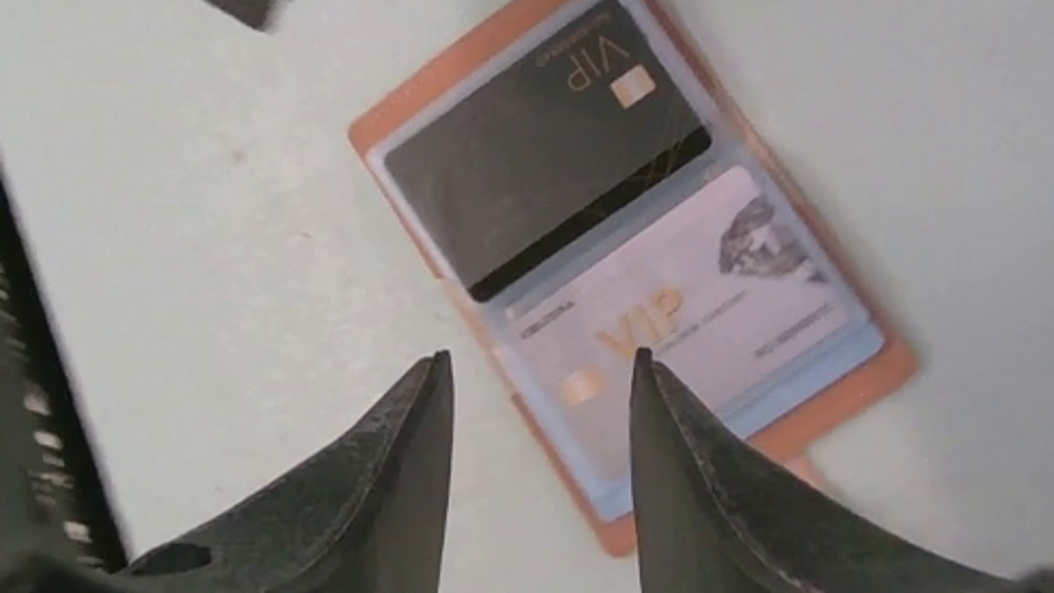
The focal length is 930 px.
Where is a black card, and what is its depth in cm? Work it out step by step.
Position in the image: (576, 132)
Edge pixels: (427, 229), (664, 69)
Apparent size = sqrt((664 - 427)^2 + (229 - 69)^2) = 286 px
Physical size: about 8.4 cm
Distance = focal length * physical size / apparent size = 930 * 8.4 / 286 = 27.3 cm
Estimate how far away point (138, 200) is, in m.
0.32
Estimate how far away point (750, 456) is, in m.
0.10
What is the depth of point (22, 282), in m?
0.33
